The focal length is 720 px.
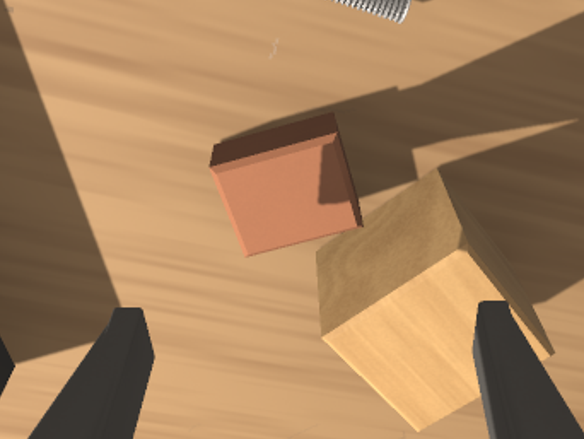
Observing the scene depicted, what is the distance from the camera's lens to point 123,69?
7.05 inches

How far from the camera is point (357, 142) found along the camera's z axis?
0.19 metres

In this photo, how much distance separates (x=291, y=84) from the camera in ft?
0.59

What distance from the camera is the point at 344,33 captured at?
0.17 metres

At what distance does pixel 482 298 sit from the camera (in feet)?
0.53

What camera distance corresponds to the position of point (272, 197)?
0.581 feet

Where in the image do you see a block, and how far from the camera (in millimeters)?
(287, 185), 176 millimeters

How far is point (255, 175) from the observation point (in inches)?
6.86
